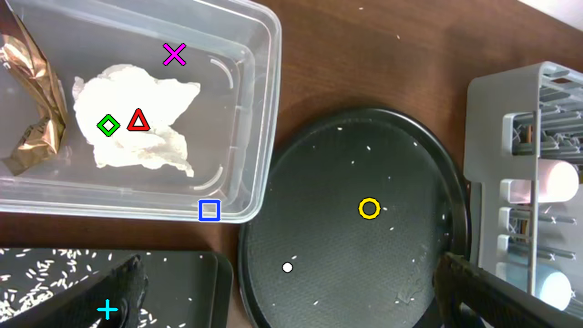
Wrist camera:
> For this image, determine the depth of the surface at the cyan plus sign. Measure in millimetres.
76
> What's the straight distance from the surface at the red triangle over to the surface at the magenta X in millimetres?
90
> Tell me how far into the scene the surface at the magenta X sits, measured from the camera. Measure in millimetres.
318
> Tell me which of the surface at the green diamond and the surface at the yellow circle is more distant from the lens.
surface at the yellow circle
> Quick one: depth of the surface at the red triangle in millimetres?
276
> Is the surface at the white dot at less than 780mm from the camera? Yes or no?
yes
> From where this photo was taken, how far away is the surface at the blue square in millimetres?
319
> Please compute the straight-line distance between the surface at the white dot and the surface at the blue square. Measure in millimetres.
122
